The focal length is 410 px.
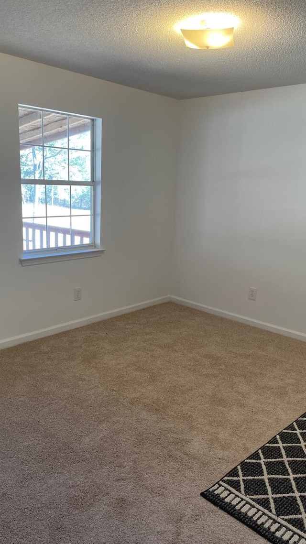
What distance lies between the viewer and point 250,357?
3.40 metres

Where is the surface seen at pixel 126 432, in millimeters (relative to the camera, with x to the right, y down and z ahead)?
(-152, 921, 2342)

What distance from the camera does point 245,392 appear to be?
9.29 ft

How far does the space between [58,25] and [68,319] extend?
2410 mm

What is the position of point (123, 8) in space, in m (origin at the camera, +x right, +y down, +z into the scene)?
(-0.14, -1.29, 2.00)

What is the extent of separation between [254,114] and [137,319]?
227cm

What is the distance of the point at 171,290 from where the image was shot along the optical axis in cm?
482

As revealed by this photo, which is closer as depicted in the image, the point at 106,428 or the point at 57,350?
the point at 106,428

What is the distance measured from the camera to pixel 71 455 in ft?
7.01

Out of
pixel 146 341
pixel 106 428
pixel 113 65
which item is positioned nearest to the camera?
pixel 106 428

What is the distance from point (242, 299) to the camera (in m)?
4.18

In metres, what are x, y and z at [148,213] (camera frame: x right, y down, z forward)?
(-0.05, -0.62, 4.34)

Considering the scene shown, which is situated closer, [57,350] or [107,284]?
[57,350]

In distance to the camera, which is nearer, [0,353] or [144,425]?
[144,425]

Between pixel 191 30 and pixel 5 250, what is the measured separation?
2.05 metres

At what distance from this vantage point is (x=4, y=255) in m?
3.23

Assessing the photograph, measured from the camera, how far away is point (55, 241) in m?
3.67

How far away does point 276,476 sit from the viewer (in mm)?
2051

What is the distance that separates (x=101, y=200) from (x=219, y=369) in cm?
187

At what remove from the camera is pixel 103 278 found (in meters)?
4.07

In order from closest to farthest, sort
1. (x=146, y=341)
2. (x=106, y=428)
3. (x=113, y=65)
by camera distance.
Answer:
(x=106, y=428) < (x=113, y=65) < (x=146, y=341)

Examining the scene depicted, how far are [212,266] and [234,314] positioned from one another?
0.56m

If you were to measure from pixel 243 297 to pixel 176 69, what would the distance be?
7.28 ft
